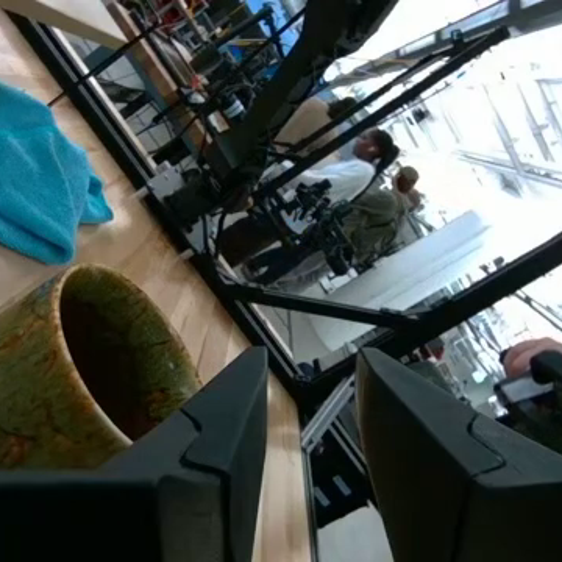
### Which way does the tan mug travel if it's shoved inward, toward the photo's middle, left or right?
right

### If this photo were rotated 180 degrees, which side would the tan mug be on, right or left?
right

